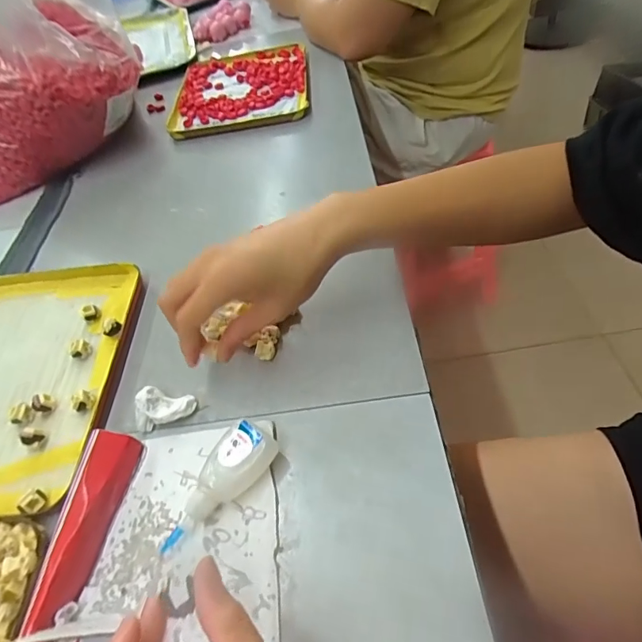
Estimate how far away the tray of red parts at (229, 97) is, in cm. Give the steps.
Opposite edges: (168, 117), (309, 92)
Physical size ~ 22.0 cm
Apparent size = sqrt((309 - 168)**2 + (117 - 92)**2) = 143 px
Focal length ~ 450 px
Distance from the camera = focal length * physical size / apparent size = 450 * 22.0 / 143 = 69.2 cm
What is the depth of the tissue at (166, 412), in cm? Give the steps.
Opposite edges: (135, 424), (197, 400)
Physical size ~ 4.9 cm
Apparent size = sqrt((197 - 135)**2 + (424 - 400)**2) = 66 px
Distance from the camera = focal length * physical size / apparent size = 450 * 4.9 / 66 = 33.4 cm
